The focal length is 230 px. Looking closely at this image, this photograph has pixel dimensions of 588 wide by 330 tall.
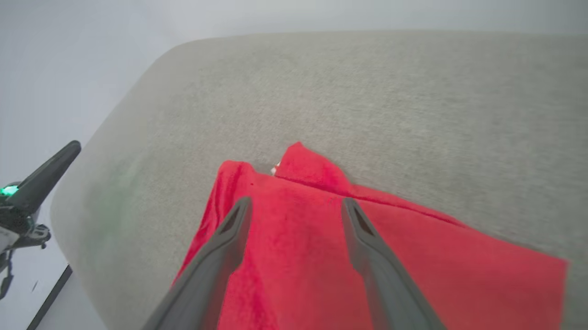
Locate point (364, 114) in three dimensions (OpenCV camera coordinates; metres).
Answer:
(0.069, -0.050, 0.223)

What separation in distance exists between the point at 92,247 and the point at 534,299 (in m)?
0.449

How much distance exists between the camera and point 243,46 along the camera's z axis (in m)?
0.411

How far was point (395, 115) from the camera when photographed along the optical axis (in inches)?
8.23

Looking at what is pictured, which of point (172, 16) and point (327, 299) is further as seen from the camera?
point (172, 16)

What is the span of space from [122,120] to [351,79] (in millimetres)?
456

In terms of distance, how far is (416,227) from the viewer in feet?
0.488

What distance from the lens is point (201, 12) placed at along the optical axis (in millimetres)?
625

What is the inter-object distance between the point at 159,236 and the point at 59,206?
0.319 metres

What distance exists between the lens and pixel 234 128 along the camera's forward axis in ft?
0.928

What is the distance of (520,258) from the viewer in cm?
12.7

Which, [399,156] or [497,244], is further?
[399,156]

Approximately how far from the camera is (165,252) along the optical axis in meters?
0.242

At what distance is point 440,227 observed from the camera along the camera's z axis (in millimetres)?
145

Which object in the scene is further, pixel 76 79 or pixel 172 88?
pixel 76 79

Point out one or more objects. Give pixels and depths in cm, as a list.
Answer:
- red garment [298,256]: 15.8 cm

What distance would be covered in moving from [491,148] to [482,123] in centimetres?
2.5

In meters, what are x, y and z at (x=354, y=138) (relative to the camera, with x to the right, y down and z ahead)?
(0.057, -0.026, 0.212)
